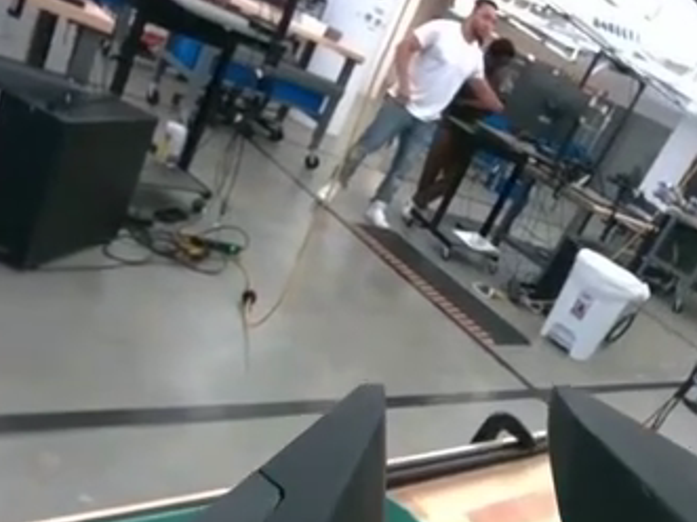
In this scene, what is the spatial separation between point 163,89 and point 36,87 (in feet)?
5.608

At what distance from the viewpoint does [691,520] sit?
61 mm

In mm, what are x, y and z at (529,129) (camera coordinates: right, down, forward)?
(1326, -956, 4923)

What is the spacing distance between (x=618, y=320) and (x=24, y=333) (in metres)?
3.412

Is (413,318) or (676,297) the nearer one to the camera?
(413,318)

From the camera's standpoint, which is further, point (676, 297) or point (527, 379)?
point (676, 297)

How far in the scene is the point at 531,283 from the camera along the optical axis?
16.746 ft

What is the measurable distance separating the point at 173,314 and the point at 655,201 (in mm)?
4523

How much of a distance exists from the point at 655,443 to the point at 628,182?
612.4 centimetres

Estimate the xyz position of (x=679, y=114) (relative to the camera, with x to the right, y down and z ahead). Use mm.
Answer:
(2752, -1218, 5496)

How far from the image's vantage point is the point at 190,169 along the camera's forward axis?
3913 mm

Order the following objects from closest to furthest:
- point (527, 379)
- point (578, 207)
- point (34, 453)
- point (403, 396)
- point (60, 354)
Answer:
point (34, 453) → point (60, 354) → point (403, 396) → point (527, 379) → point (578, 207)

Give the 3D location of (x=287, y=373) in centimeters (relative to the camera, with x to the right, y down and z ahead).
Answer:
(-22.8, 43.4, 263.1)

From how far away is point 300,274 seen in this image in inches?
141.35

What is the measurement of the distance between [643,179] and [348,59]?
2672 millimetres

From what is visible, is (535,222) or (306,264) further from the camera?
(535,222)

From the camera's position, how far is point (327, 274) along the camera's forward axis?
12.380ft

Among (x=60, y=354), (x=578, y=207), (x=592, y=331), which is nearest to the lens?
(x=60, y=354)

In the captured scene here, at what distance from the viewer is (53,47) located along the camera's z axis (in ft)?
10.273

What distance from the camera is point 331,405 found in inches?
101.05

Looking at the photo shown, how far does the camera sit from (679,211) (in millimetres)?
5611

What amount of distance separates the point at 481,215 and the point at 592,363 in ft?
6.682

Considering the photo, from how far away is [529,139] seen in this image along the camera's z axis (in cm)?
495.3
